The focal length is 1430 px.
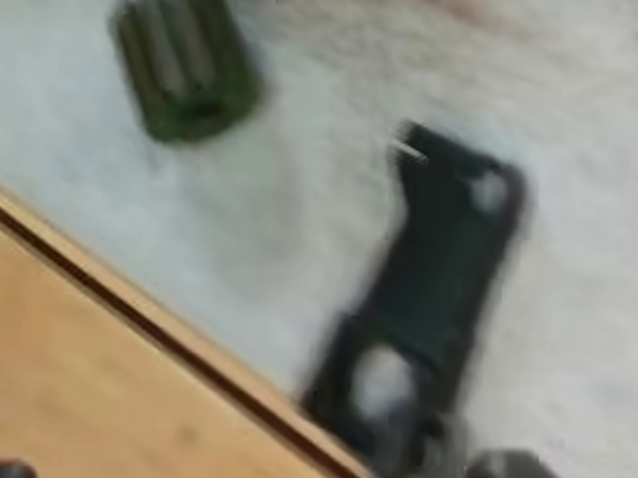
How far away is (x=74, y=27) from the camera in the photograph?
0.514m

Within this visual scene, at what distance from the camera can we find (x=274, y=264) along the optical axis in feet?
1.478

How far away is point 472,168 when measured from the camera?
40.9cm

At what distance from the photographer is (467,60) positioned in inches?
16.67

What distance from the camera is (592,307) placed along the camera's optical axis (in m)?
0.393

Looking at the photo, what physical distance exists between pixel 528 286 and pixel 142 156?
0.492 ft

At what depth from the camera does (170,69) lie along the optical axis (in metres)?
0.440

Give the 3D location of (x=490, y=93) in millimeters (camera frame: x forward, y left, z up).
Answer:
(418, -49, 42)

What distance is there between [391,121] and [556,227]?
6.3 centimetres

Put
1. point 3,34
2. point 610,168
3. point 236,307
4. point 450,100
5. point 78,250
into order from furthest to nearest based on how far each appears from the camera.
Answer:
point 3,34 → point 78,250 → point 236,307 → point 450,100 → point 610,168

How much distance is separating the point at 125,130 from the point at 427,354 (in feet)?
0.491

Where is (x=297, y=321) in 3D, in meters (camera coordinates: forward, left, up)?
(0.443, 0.007, -0.025)

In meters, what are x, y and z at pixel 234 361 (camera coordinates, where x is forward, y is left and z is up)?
(0.454, 0.027, -0.039)

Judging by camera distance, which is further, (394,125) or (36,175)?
(36,175)

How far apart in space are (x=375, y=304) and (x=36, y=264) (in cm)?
14.9

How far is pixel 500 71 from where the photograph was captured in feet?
1.368

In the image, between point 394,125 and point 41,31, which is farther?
point 41,31

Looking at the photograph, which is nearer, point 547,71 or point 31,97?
point 547,71

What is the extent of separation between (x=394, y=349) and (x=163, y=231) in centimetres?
10.4

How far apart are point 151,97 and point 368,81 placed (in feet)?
0.221

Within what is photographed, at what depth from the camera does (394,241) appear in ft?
1.361

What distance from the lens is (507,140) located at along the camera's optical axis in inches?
16.26

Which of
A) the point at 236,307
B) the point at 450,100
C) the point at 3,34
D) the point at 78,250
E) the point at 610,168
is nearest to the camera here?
the point at 610,168
